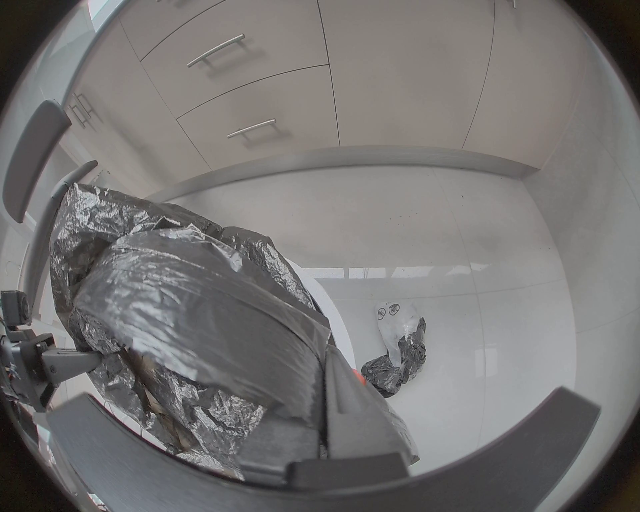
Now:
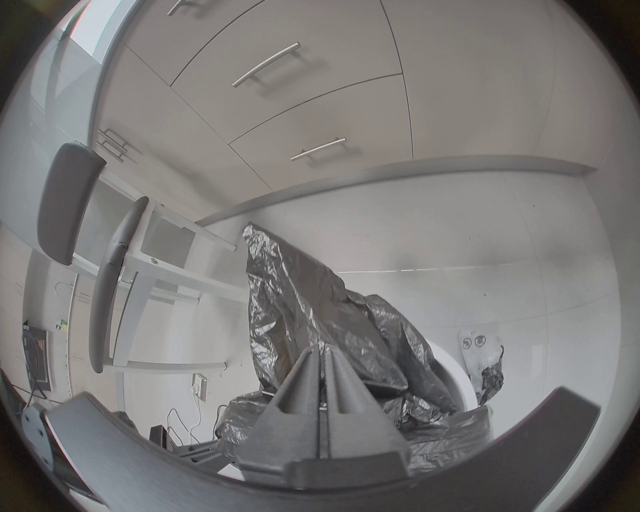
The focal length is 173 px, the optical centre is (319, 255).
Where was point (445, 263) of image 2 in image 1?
[362, 240]
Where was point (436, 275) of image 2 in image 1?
[353, 250]
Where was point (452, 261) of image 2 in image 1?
[370, 238]
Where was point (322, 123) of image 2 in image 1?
[257, 105]
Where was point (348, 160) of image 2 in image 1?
[279, 143]
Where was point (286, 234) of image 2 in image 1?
[220, 213]
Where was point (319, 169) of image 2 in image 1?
[254, 150]
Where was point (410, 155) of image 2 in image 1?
[336, 142]
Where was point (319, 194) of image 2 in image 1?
[257, 179]
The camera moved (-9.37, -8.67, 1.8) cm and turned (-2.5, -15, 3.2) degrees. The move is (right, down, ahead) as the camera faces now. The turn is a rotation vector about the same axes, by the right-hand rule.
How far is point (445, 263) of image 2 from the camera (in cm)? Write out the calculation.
Same point in image 1: (362, 240)
Lens distortion: too large to triangulate
Depth by eye: about 37.0 cm
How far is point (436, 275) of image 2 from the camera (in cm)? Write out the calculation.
Same point in image 1: (353, 250)
Lens distortion: too large to triangulate
Depth by eye: about 37.1 cm
